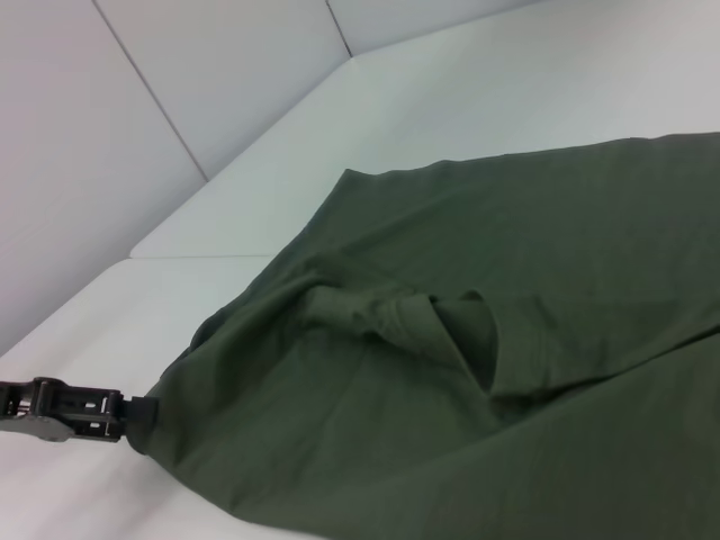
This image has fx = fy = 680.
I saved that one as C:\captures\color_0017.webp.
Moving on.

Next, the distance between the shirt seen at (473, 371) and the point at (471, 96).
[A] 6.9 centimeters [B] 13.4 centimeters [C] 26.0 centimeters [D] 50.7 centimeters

[D]

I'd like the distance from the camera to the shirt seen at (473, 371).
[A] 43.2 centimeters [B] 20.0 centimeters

[A]

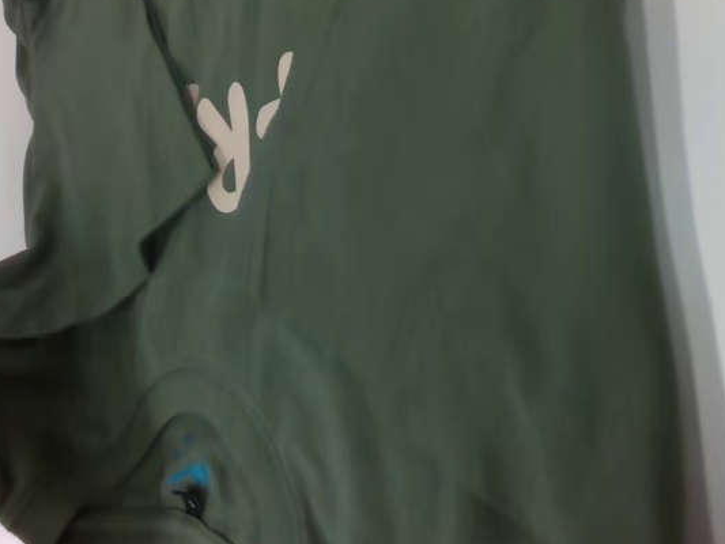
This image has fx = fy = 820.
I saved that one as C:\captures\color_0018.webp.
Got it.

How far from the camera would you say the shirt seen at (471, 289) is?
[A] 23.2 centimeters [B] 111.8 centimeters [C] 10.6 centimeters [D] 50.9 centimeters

[A]

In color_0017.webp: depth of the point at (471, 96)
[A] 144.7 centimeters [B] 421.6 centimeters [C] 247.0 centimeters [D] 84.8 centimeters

[D]

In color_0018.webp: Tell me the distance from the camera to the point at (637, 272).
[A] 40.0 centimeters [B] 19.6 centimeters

[B]

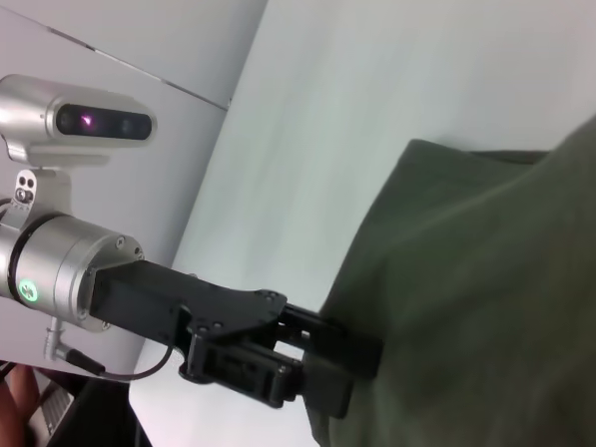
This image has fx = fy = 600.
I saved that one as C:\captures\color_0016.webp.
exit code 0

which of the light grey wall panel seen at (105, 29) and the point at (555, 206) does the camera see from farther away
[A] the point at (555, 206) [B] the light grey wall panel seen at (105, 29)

[B]

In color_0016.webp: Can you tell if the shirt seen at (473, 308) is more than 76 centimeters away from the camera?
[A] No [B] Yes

[A]

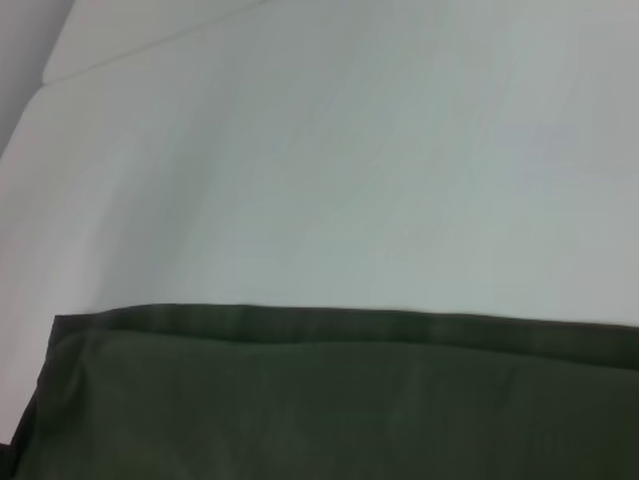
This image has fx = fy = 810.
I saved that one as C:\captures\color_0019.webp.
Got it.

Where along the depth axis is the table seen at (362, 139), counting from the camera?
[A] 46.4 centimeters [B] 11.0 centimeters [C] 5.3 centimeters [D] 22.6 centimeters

[A]

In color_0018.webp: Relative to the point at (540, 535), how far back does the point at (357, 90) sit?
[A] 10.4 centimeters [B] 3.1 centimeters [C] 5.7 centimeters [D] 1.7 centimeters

[C]

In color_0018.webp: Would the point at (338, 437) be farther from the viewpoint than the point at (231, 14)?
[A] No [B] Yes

[A]

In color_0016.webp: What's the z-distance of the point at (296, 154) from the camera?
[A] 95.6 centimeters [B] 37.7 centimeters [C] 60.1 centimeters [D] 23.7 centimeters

[C]

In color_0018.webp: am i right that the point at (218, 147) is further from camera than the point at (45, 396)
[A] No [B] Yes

[A]

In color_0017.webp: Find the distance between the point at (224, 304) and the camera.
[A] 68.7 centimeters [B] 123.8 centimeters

[A]

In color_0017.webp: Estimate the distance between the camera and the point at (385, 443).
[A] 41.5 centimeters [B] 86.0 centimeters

[A]

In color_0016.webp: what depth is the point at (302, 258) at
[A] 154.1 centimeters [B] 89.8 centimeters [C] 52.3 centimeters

[C]

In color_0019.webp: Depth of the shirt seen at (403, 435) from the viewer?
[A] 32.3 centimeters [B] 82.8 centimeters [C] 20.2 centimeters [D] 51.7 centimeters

[A]

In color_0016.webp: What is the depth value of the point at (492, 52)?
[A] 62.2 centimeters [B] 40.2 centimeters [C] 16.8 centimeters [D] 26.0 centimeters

[B]

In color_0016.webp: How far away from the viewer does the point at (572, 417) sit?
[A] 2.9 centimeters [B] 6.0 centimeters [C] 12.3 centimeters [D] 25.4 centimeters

[D]

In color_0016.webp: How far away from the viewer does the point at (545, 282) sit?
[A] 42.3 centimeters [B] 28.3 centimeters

[B]

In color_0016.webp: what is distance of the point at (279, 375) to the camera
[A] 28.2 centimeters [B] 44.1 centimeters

[A]

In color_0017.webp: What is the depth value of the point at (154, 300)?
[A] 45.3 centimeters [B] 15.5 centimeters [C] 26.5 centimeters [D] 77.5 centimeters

[D]

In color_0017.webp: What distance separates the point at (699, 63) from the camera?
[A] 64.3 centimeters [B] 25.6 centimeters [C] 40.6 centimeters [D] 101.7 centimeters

[A]

